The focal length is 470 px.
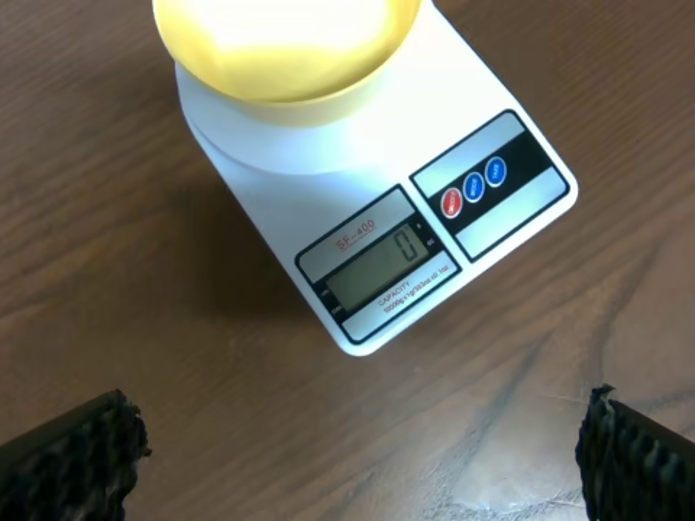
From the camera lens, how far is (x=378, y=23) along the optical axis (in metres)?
0.228

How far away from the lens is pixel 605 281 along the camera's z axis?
245 mm

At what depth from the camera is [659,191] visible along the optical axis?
252 millimetres

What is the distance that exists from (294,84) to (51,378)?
0.205 m

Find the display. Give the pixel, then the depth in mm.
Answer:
[382,265], 239 mm

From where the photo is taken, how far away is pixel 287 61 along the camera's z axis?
0.239m

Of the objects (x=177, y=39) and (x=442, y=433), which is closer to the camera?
(x=177, y=39)

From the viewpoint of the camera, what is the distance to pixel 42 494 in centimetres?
7.2

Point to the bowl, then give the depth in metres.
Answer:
(285, 44), 0.239 metres

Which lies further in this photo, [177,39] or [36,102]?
[36,102]

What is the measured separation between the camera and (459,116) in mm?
246

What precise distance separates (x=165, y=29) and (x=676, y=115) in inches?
10.69

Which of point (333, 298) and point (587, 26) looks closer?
point (333, 298)

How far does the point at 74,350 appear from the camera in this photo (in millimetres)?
262

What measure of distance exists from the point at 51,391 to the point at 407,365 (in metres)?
0.193

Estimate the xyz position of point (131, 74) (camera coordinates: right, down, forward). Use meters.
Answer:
(-0.133, -0.115, 0.294)

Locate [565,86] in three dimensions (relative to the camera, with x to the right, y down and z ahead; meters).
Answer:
(0.127, -0.102, 0.268)

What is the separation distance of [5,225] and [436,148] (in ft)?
0.829

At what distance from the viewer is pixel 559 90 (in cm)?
26.8
